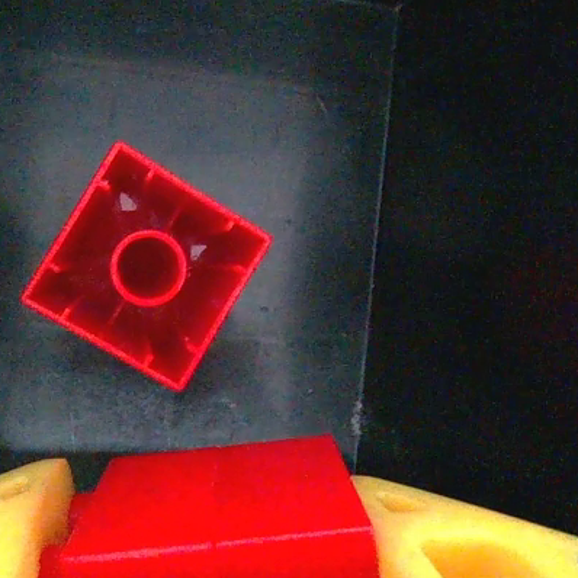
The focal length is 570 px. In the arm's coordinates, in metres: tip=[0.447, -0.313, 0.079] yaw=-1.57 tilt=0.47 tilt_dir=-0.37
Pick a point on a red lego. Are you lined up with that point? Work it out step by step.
Red lego: at (214, 532)
Going straight down, the gripper lands at: (212, 502)
Gap right in the image ≈ -0.004 m
Gap up in the image ≈ 0.007 m (measured parallel to the ground, though from here the point appears below the landing spot)
Image right, in the arm's axes = (cos(yaw), sin(yaw)) = (cos(-1.57), sin(-1.57)) = (0.001, -1.000)
Image up, in the arm's axes = (-sin(yaw), cos(yaw)) = (1.000, 0.001)
Move = gap right × image right + gap up × image up = -0.004 × (0.001, -1.000) + 0.007 × (1.000, 0.001) = (0.007, 0.004) m
New position = tip + move = (0.447, -0.313) + (0.007, 0.004) = (0.454, -0.309) m
Length of the move = √(0.007² + 0.004²) = 0.008 m
Lined up (within 0.02 m)? 0.008 < 0.02, so yes
